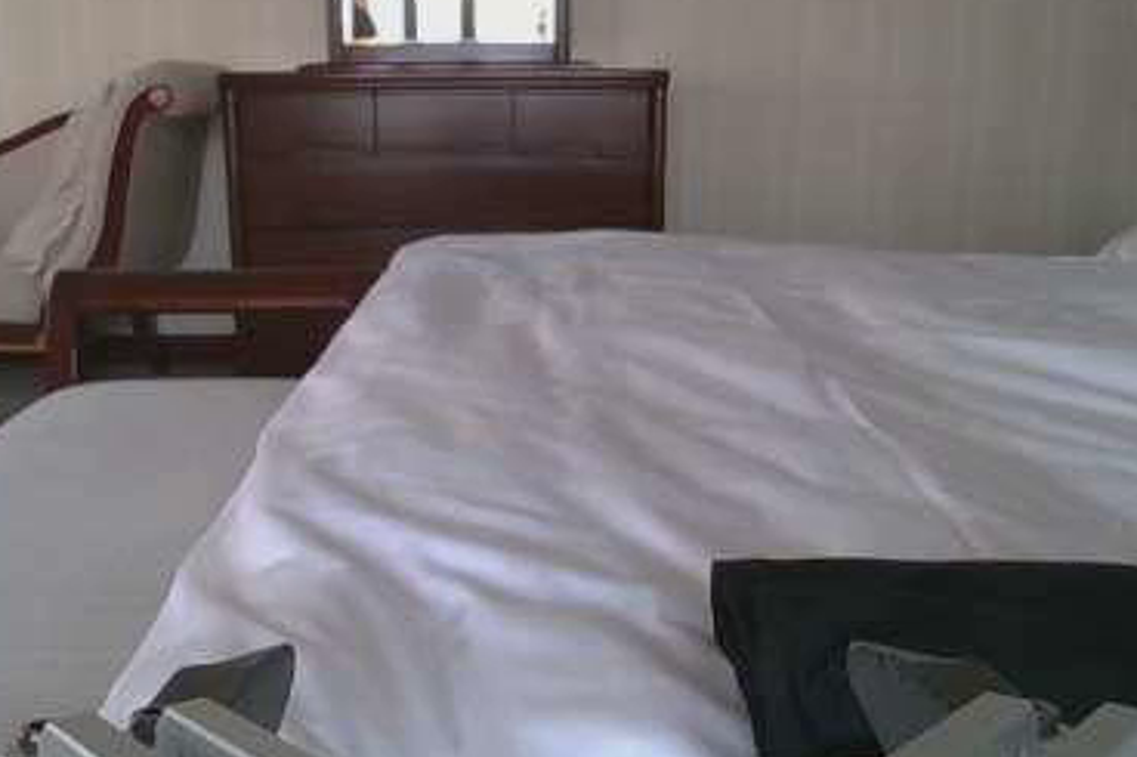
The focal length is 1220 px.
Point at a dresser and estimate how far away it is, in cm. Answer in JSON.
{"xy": [356, 159], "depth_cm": 319.7}
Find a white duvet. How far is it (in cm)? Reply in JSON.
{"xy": [480, 520], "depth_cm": 66.3}
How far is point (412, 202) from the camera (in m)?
3.221
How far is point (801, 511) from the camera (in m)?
0.680
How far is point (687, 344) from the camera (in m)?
1.051
